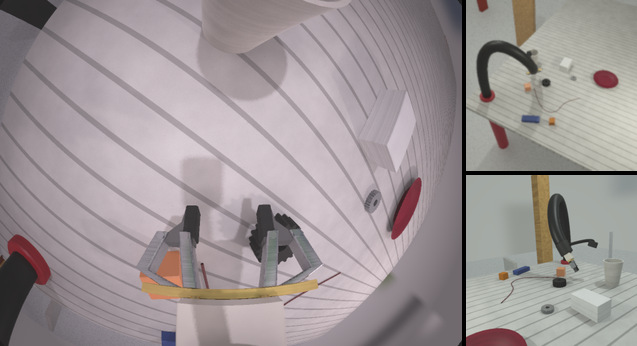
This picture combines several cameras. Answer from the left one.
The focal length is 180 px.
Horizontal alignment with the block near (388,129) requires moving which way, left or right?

For the block near (388,129), it's right.

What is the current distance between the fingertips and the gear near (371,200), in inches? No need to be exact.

Around 10 inches, I'd say.

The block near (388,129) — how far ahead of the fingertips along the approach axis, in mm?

Approximately 72 millimeters.

